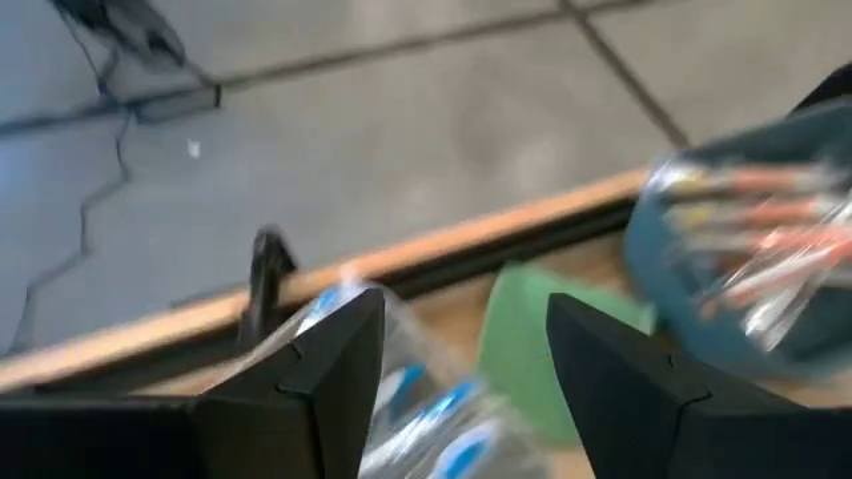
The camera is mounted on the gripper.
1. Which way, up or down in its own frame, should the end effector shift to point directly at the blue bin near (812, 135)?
Up.
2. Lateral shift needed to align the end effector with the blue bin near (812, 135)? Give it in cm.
Right by 26.4 cm.
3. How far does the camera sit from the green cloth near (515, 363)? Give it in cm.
26.7 cm.
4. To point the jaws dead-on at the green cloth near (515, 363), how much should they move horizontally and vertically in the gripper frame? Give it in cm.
Right by 4.3 cm, down by 10.6 cm.
